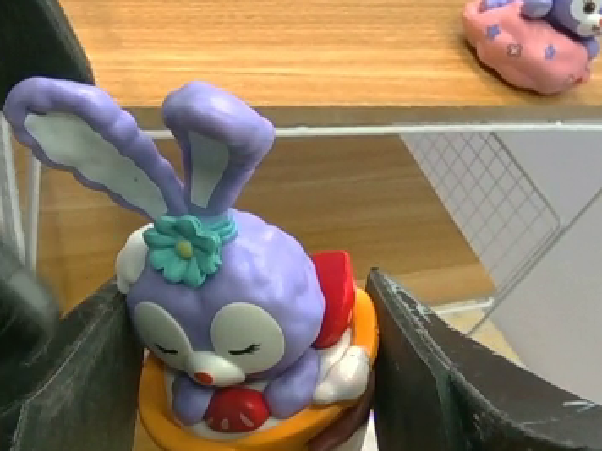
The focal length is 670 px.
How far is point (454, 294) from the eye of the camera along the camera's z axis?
430 millimetres

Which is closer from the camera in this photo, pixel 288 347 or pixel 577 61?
pixel 288 347

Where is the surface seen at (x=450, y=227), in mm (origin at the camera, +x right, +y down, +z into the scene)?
(103, 1, 467)

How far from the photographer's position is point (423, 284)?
42.6 centimetres

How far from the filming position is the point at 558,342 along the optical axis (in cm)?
71.4

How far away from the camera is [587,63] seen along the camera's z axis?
0.28m

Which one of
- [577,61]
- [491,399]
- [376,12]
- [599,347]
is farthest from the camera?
[599,347]

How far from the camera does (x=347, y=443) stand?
12.6 centimetres

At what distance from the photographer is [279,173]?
17.69 inches

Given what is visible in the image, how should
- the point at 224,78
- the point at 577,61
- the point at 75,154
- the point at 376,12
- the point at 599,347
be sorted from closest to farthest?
the point at 75,154 < the point at 224,78 < the point at 577,61 < the point at 376,12 < the point at 599,347

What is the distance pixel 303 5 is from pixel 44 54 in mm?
190

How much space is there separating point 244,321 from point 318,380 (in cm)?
1.9

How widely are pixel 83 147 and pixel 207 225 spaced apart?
2.3 cm

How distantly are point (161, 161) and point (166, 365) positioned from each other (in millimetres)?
43

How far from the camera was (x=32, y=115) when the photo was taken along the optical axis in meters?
0.10

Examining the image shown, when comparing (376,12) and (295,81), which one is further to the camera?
(376,12)

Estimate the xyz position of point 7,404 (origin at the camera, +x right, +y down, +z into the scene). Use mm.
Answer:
(-34, 21, 75)

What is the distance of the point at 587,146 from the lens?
0.64m

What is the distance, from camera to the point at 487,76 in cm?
28.9

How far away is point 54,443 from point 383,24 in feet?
0.82

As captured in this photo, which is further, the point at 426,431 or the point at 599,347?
the point at 599,347

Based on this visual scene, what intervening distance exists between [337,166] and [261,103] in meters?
0.25

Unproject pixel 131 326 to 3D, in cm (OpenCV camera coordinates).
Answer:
(-3.2, 1.9, 12.3)
